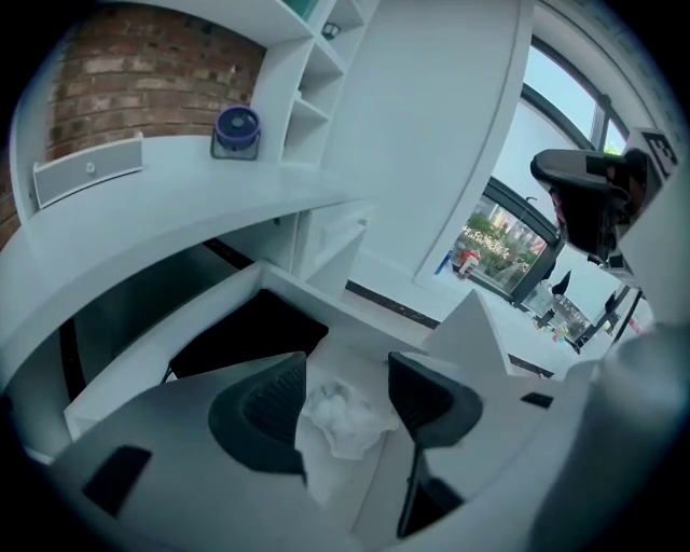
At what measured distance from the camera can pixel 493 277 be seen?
106.6 centimetres

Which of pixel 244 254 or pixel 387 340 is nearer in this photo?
pixel 387 340

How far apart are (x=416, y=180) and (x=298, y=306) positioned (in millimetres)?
851

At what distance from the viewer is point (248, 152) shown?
0.444m

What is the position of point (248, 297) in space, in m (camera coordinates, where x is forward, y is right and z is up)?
(0.234, -0.157, -0.039)

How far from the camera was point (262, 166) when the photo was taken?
1.244 ft

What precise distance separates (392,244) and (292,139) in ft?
2.637

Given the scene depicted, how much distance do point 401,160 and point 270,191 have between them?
31.78 inches

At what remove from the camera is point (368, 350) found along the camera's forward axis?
0.238 m

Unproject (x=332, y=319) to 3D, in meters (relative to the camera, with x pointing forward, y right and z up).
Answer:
(0.234, -0.022, -0.070)

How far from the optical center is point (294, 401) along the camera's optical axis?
2.87 inches

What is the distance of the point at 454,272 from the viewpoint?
41.83 inches

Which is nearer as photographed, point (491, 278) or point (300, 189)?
point (300, 189)

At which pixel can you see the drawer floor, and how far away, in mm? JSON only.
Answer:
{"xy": [360, 361], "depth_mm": 241}

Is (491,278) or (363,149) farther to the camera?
(491,278)

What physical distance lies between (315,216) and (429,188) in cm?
79.2

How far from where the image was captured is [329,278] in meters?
0.999

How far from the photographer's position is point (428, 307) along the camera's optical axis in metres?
1.078
